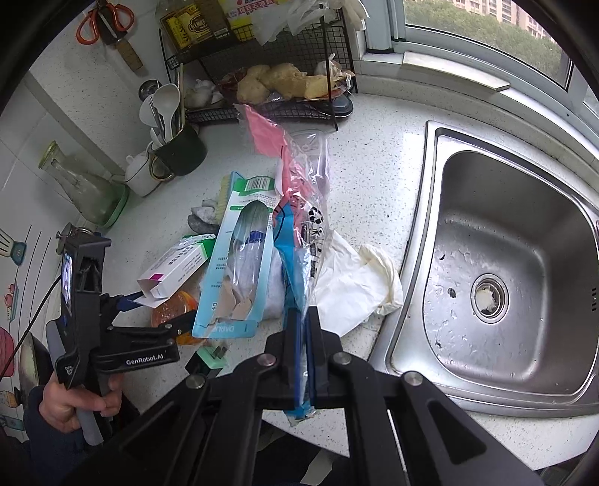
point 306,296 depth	113 millimetres
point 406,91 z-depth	322 millimetres
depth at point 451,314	341 millimetres
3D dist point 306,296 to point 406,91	454 millimetres
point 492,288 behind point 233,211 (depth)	67 millimetres
